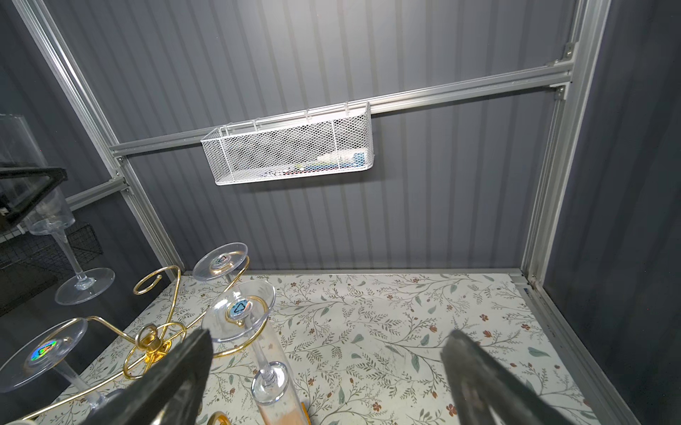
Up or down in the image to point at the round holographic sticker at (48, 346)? Down
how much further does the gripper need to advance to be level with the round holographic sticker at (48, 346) 4.0 inches
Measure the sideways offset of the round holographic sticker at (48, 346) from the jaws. 11.3 inches to the left
